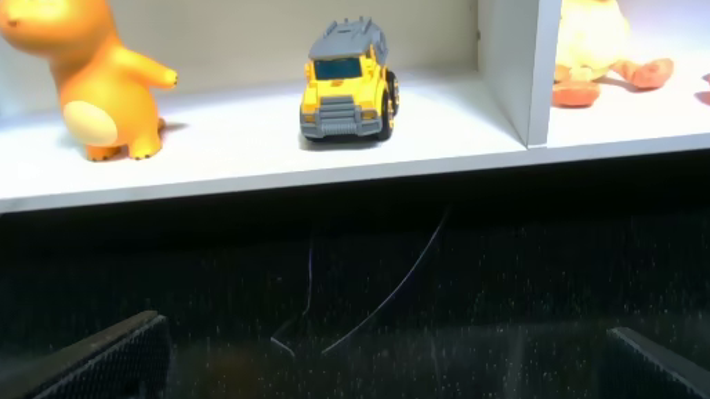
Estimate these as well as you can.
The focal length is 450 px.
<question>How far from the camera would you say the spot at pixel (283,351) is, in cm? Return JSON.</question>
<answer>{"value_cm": 28.7}</answer>
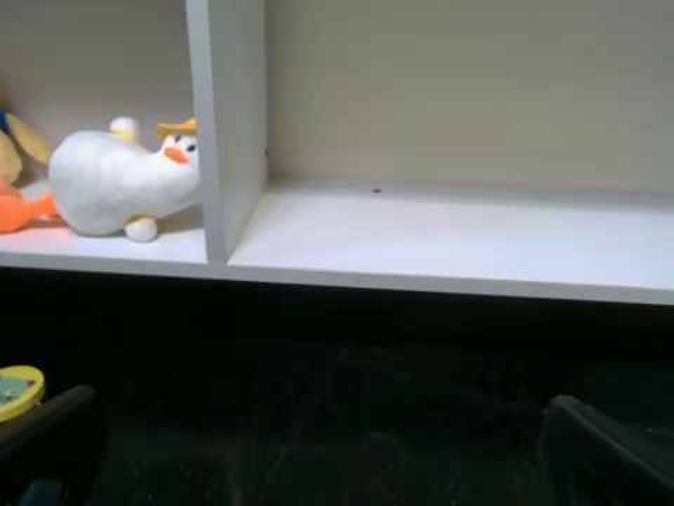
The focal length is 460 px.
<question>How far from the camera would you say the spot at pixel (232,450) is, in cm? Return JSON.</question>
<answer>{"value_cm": 28.2}</answer>
